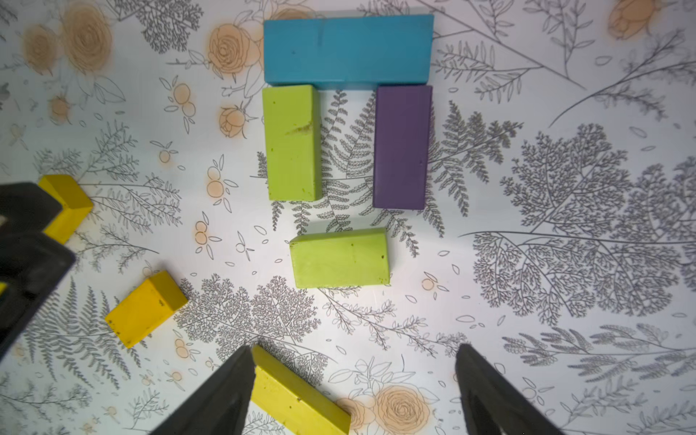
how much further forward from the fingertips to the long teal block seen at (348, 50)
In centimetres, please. 8.7
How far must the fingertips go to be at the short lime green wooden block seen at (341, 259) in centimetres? 5.9
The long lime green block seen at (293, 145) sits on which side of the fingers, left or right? left
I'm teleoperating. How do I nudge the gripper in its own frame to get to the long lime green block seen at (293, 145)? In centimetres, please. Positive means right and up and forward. [-3.4, 6.1, 7.9]
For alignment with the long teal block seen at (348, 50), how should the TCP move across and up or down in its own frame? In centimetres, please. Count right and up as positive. [-0.3, 10.4]
